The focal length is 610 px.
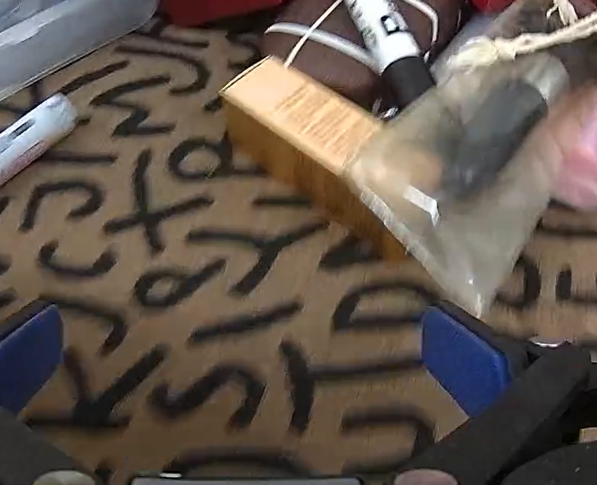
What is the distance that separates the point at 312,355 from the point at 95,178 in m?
0.105

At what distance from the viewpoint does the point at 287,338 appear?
18.6 centimetres

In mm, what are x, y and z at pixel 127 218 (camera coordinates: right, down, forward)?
(-60, -8, 211)

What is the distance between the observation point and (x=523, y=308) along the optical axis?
19.3cm

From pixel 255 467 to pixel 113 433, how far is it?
41 mm

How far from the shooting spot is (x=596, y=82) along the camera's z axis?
20.7cm

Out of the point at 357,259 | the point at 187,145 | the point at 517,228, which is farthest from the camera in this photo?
the point at 187,145

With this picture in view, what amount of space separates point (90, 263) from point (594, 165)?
0.177 metres

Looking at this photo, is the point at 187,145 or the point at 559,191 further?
the point at 187,145

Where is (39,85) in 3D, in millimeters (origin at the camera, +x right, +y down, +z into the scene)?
(-114, -68, 249)

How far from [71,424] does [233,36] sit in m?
0.188

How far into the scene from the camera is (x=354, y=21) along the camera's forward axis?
0.715 feet

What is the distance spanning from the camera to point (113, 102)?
24.5cm

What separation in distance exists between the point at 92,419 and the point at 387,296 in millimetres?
98

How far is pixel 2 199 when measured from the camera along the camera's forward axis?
0.211 metres

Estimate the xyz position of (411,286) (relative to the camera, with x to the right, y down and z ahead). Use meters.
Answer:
(0.037, 0.015, 0.198)

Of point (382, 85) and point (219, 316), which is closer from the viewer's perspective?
point (219, 316)

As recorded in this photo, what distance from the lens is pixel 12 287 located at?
0.622 ft

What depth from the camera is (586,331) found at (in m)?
0.186

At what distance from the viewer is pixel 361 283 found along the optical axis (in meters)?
0.198

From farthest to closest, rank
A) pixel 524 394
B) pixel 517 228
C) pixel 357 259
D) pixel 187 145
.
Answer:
pixel 187 145 → pixel 357 259 → pixel 517 228 → pixel 524 394

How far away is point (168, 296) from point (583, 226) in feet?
0.490

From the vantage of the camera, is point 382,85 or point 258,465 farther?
point 382,85
